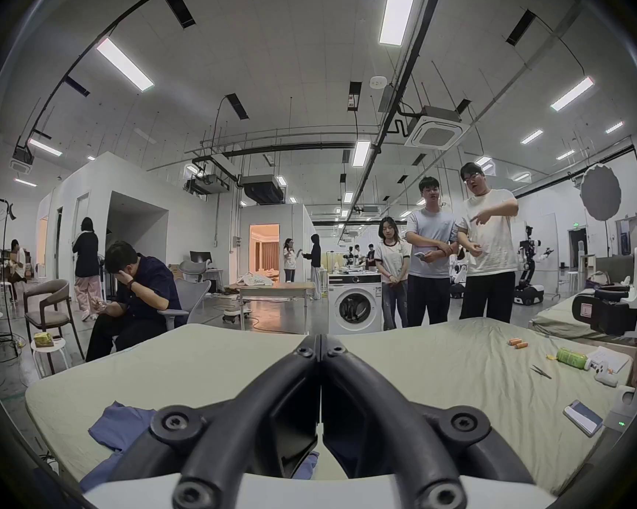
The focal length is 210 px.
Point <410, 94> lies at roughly 4.06 m from the camera.
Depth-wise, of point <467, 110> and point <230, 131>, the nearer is point <467, 110>.
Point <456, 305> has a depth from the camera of 3.88 m.
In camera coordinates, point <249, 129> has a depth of 5.84 m.
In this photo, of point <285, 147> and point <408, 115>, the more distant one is point <285, 147>.
